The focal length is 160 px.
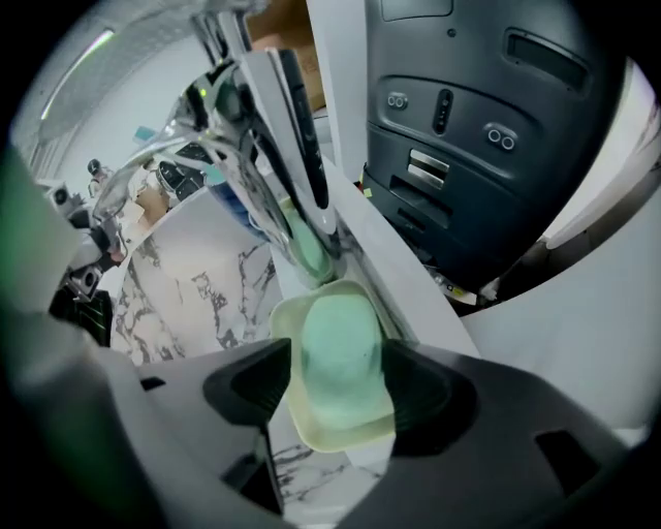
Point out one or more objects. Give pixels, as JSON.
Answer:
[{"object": "cream dish", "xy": [333, 431]}, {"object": "chrome faucet", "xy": [294, 177]}]

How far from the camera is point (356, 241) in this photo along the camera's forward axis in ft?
0.400

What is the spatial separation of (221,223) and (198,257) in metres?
0.122

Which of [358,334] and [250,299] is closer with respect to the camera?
[358,334]

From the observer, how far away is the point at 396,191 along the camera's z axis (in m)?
0.446

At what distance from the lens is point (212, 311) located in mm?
278

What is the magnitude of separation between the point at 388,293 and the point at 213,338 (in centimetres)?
34.7

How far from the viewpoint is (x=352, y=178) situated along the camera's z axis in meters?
0.740

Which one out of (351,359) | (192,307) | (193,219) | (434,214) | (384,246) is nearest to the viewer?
(351,359)

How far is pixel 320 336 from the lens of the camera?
0.092 meters

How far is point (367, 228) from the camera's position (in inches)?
4.88

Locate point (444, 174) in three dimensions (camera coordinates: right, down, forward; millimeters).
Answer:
(239, -193, 269)

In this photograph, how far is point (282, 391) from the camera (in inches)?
2.90

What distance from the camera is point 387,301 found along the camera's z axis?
109 millimetres

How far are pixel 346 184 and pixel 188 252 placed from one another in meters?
0.370

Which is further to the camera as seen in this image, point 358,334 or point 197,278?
point 197,278

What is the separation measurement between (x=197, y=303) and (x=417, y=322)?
0.424 metres

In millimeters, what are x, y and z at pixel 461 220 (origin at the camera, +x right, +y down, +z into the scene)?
(302, -101, 303)
